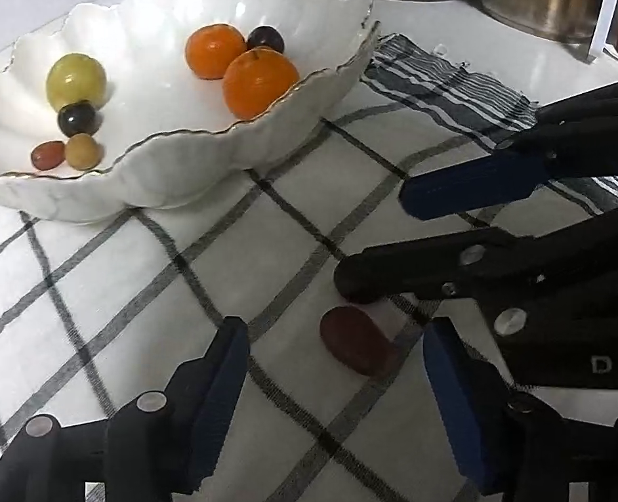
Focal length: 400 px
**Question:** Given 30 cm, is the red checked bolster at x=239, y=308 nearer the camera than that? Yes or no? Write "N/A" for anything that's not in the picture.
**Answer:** N/A

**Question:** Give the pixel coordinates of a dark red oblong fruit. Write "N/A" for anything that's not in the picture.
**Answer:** x=355, y=339

